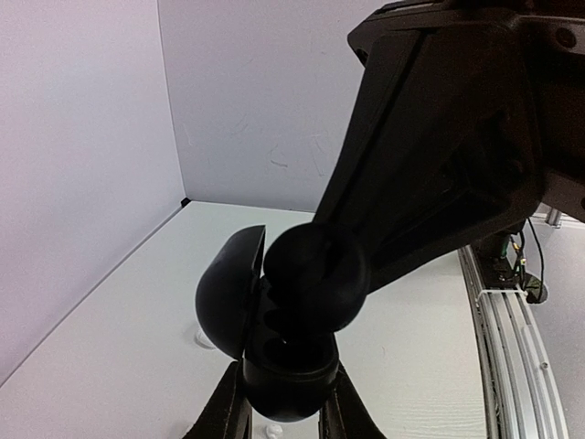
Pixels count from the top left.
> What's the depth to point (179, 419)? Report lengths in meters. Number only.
0.321
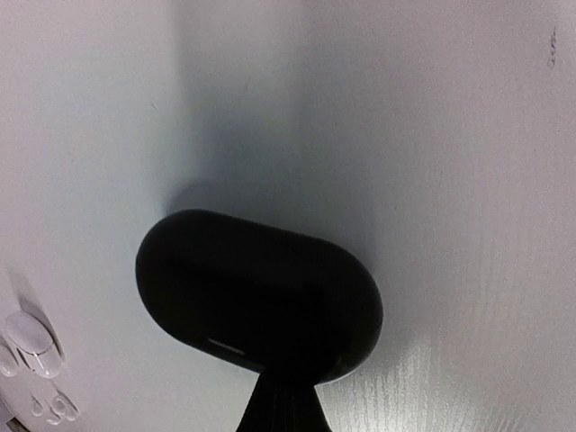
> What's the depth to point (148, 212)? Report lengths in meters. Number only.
0.097
